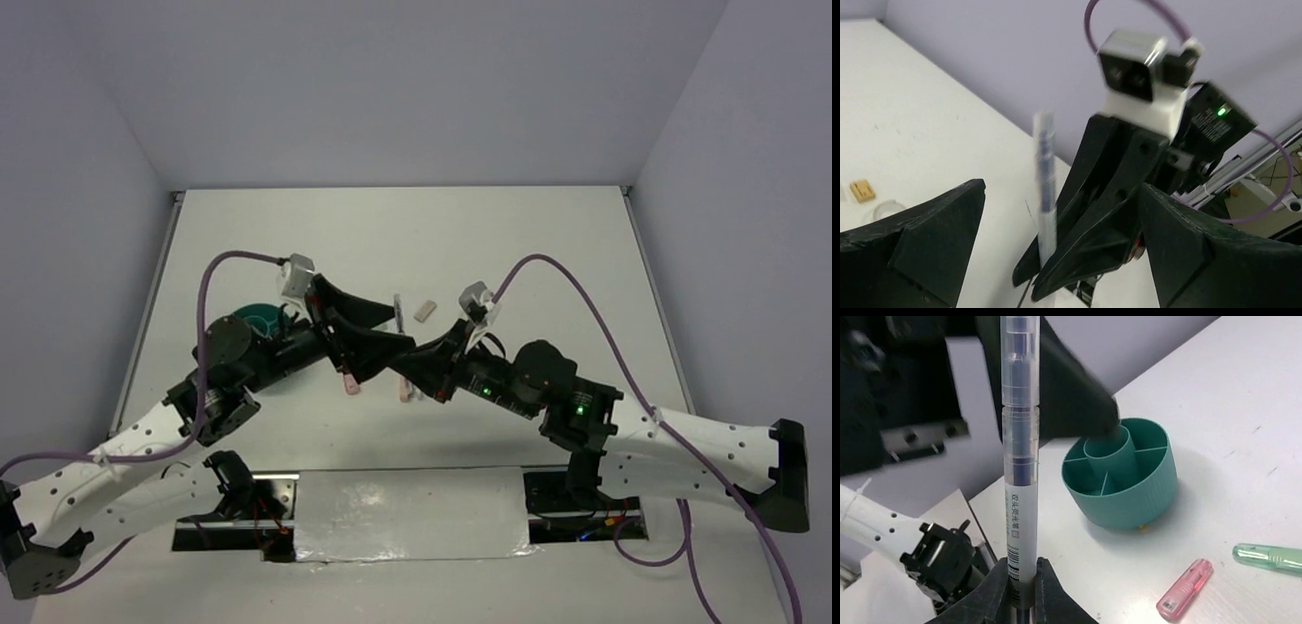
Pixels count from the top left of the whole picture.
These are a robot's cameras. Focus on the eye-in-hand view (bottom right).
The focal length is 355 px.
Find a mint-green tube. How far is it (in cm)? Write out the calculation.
Location: (1278, 558)
Edge pixels: (1273, 571), (1278, 547)
Span in pixels = sqrt((1278 - 1273)^2 + (571 - 547)^2) = 25 px
True span ≈ 2.7 cm
Depth = focal length * true span / span in pixels = 355 * 2.7 / 25 = 38.3 cm
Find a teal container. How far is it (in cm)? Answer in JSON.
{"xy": [1120, 471], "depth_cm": 45.8}
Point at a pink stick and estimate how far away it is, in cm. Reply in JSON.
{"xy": [1185, 590], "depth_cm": 40.5}
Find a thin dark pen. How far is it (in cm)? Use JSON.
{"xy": [1019, 480], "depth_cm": 10.3}
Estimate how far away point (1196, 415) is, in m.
0.58
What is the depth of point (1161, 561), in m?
0.45
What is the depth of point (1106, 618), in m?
0.44
